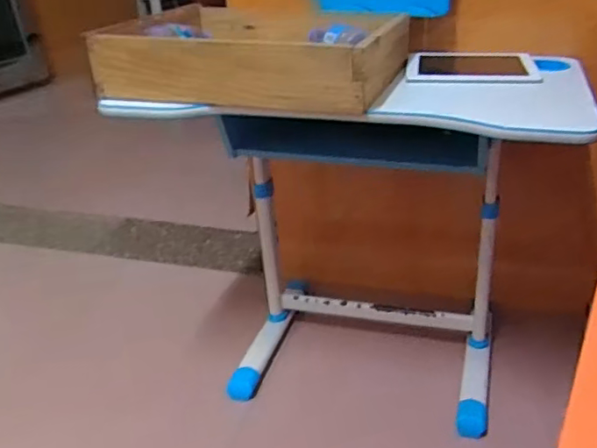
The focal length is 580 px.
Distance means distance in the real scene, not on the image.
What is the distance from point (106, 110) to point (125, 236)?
1.059 metres

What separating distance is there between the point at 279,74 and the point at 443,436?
79.2 centimetres

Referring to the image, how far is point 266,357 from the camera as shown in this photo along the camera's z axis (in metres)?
1.350

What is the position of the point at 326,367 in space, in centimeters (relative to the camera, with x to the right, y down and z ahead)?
(6.7, 32.8, 132.9)

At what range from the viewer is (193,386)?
128.4cm

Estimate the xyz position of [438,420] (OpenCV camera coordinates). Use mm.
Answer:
(293, 408, 1184)

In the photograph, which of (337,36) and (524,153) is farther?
(524,153)

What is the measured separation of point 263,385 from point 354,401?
0.666 ft

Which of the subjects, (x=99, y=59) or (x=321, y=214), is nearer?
(x=99, y=59)

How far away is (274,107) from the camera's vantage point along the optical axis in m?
0.908

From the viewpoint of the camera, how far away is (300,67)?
0.850 meters

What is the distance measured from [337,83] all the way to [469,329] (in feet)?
2.494

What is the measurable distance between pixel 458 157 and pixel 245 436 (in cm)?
72.0

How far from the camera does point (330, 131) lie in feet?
3.443

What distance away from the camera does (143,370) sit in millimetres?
1312

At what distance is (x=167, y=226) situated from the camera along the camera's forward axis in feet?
6.734

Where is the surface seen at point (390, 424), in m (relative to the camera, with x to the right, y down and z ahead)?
(0.196, 0.423, 1.213)

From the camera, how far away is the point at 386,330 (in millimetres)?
1427

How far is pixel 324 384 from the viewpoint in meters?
1.298

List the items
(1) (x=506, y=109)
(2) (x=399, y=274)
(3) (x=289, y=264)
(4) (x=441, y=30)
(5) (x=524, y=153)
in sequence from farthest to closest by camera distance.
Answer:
(3) (x=289, y=264), (2) (x=399, y=274), (5) (x=524, y=153), (4) (x=441, y=30), (1) (x=506, y=109)

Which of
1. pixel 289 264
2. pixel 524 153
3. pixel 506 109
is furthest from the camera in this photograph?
pixel 289 264

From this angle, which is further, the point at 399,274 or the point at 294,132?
the point at 399,274

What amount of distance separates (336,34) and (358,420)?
0.788 m
